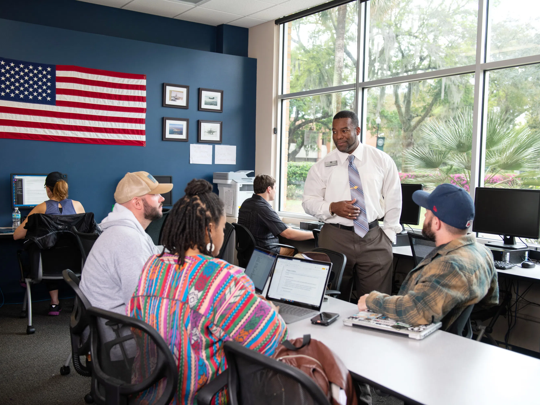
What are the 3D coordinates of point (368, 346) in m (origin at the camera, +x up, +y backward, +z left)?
(-0.53, -1.68, -0.37)

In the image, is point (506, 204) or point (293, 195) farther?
point (293, 195)

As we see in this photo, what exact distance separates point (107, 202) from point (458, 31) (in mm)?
4017

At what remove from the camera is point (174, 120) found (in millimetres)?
5580

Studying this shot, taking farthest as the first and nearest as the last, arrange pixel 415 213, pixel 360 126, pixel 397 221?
pixel 360 126
pixel 415 213
pixel 397 221

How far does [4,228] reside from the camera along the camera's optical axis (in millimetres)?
4479

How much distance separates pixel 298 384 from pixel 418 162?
358cm

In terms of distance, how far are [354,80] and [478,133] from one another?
161 cm

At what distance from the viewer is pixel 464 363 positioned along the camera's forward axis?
153 centimetres

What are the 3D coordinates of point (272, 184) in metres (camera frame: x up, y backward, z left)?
(0.16, -3.99, -0.02)

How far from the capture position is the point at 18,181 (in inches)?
181

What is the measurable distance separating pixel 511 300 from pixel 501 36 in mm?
2134

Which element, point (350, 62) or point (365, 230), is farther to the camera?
point (350, 62)

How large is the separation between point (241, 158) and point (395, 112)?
2307 millimetres

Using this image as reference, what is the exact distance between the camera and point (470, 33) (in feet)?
12.9

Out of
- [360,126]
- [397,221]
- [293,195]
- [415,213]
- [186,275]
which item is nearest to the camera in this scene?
[186,275]

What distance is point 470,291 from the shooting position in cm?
175

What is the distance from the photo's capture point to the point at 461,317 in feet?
6.16

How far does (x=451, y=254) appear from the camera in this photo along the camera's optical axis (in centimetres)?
184

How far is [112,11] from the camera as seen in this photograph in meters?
5.43

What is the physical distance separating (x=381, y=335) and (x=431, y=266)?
34 cm

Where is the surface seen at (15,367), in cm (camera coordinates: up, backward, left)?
(-113, -315, 175)

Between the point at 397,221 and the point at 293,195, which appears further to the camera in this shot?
the point at 293,195
